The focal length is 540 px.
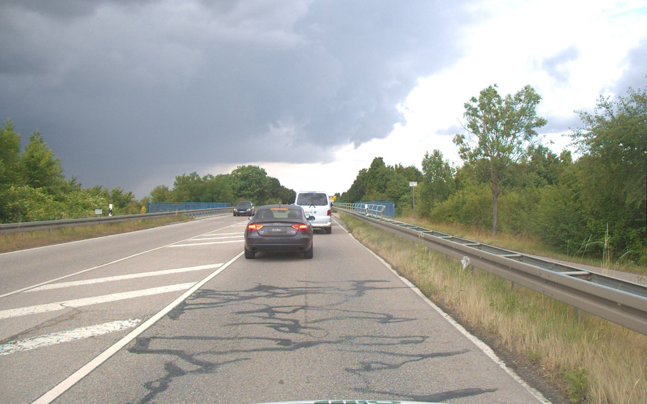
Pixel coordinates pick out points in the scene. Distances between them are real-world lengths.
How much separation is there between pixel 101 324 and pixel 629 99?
40.2 ft

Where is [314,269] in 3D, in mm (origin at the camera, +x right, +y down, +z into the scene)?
(-326, 1534, 12422)

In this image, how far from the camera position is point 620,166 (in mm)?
14130

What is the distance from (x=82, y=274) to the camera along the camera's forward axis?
11.4 m

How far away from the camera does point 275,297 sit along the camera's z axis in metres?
8.66

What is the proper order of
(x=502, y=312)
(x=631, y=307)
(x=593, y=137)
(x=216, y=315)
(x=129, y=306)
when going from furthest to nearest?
(x=593, y=137), (x=129, y=306), (x=216, y=315), (x=502, y=312), (x=631, y=307)

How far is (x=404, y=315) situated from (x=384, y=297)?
1.35m

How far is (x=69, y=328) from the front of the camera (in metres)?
6.61

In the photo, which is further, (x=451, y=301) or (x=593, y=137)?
(x=593, y=137)

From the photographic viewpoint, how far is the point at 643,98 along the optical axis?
12.6 meters

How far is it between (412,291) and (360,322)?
2.49m

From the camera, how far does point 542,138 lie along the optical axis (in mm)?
23424

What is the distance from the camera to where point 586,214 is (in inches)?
616

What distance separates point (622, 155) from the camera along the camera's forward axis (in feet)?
43.7

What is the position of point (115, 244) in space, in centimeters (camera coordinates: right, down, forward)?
(-765, 156, 1953)

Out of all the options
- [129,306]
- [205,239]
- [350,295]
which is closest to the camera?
[129,306]

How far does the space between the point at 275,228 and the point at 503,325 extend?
324 inches

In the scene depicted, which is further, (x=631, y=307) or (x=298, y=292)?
(x=298, y=292)

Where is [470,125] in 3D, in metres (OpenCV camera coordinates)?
(5.86, -2.91, 22.52)

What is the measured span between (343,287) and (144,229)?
21.7 meters

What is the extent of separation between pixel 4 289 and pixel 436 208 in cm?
2674

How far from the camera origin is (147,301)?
27.3 feet

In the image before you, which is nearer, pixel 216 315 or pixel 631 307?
pixel 631 307
